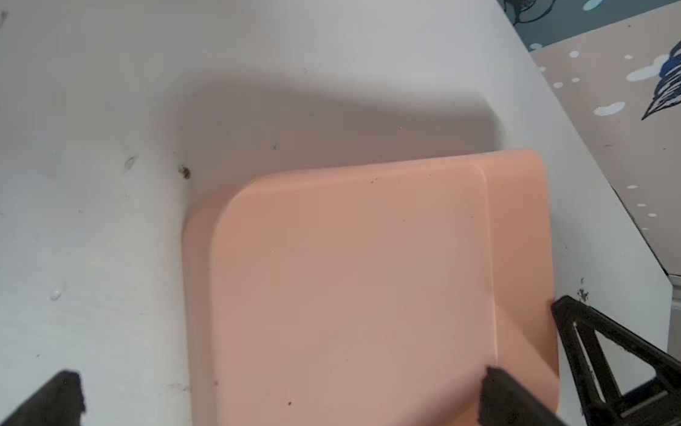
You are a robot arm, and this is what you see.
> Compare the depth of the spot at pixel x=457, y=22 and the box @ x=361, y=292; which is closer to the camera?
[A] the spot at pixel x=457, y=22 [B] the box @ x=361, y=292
[B] the box @ x=361, y=292
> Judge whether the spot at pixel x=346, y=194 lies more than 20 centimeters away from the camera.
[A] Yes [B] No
[A] Yes
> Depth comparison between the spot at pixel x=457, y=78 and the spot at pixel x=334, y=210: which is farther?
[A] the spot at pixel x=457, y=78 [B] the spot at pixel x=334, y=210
[A] the spot at pixel x=457, y=78
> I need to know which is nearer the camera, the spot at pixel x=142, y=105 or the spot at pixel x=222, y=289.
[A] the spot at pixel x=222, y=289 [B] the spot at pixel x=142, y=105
[B] the spot at pixel x=142, y=105
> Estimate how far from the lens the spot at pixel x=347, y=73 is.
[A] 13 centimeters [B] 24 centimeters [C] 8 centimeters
[B] 24 centimeters
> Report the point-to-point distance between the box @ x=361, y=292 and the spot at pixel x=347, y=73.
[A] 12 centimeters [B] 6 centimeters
[A] 12 centimeters
